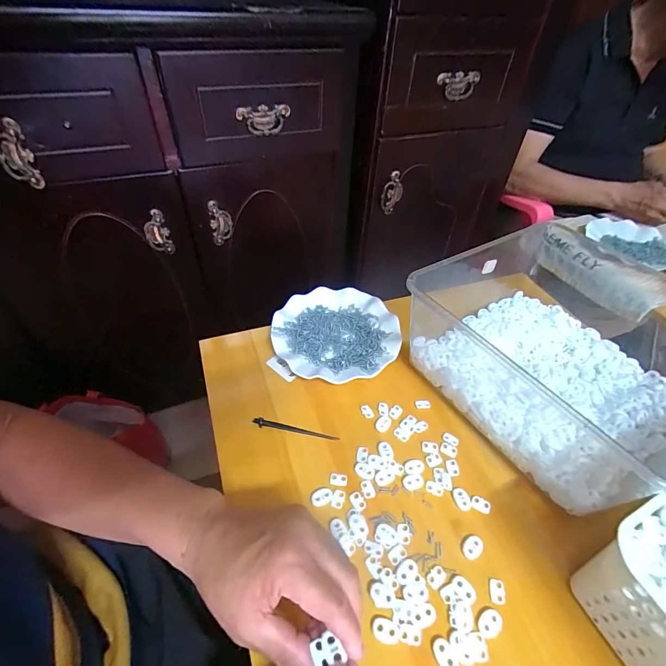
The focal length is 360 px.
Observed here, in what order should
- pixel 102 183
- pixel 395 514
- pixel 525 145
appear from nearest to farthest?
pixel 395 514, pixel 102 183, pixel 525 145

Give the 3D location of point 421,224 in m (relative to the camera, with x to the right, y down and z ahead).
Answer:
(0.204, -0.248, 0.833)

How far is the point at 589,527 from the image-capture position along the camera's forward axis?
35.1 centimetres

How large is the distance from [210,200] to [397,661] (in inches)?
26.92

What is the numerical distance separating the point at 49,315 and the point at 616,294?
1032mm

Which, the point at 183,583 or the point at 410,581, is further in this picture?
the point at 183,583

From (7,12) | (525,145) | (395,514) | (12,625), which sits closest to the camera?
(12,625)

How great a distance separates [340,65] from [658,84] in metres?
0.82

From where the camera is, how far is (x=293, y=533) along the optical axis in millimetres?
253

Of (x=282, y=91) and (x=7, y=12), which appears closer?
(x=7, y=12)

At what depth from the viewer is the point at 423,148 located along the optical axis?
28.45 inches

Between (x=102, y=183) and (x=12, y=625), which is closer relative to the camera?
(x=12, y=625)

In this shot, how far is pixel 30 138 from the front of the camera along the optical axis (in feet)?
1.64

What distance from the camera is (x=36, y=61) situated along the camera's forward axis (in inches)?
17.82

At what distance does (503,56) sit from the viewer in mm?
655

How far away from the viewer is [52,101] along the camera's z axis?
0.48 m

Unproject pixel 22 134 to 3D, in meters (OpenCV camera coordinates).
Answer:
(-0.416, -0.266, 0.494)

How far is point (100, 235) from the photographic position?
2.077 feet

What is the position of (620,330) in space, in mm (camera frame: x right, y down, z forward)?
(604, -6, 762)

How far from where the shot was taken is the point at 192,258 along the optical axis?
728 millimetres

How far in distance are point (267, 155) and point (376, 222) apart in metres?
0.28

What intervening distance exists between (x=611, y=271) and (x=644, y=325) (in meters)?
0.20

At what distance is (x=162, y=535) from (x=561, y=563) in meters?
0.36
